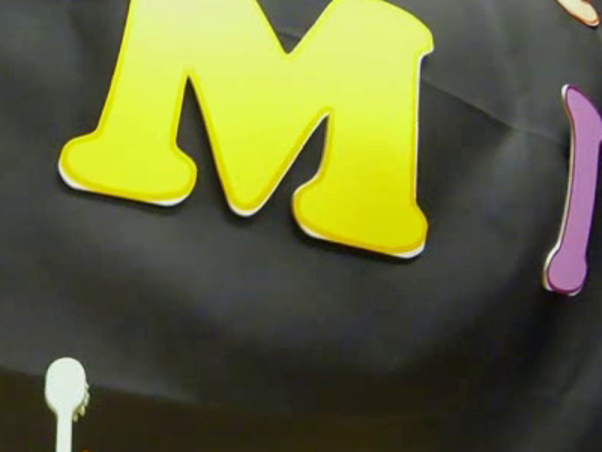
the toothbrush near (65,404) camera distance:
13 centimetres.
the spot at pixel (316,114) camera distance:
42 centimetres.
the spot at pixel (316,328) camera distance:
40 centimetres.
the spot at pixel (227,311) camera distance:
36 centimetres.
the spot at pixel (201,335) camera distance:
35 centimetres.
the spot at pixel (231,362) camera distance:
36 centimetres.
